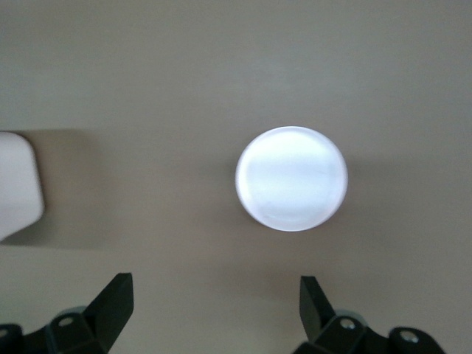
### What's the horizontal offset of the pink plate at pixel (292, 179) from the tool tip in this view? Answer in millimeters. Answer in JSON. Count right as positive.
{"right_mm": 109}

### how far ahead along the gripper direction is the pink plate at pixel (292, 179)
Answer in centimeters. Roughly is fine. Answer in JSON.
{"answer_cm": 34}

